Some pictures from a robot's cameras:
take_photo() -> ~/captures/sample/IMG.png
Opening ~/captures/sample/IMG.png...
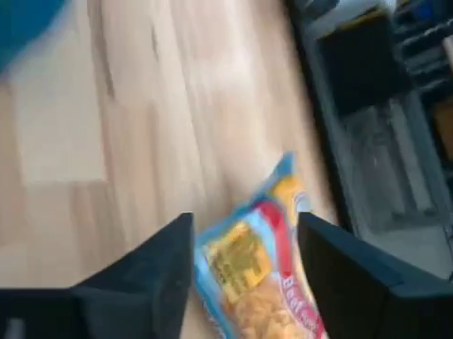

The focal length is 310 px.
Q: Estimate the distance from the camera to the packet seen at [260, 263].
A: 0.182 m
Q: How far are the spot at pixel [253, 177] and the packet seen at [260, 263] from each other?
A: 0.092 m
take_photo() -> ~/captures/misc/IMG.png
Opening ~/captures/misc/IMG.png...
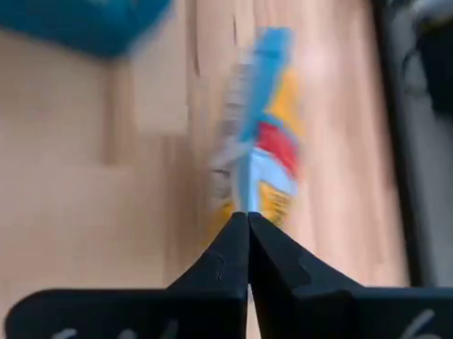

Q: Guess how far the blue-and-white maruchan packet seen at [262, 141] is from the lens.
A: 0.128 m
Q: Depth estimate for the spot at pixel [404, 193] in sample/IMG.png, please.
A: 2.586 m
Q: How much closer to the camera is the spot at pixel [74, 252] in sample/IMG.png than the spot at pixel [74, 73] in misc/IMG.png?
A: 0.037 m
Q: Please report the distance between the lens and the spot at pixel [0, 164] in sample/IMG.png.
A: 0.137 m
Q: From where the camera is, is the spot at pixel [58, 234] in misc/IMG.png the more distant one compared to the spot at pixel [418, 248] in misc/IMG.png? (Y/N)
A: N
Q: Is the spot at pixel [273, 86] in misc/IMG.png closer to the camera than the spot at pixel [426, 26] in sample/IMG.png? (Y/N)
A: Y
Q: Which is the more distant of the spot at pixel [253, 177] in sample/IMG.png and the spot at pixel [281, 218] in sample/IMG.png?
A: the spot at pixel [253, 177] in sample/IMG.png
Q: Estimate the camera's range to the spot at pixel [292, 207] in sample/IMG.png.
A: 0.193 m
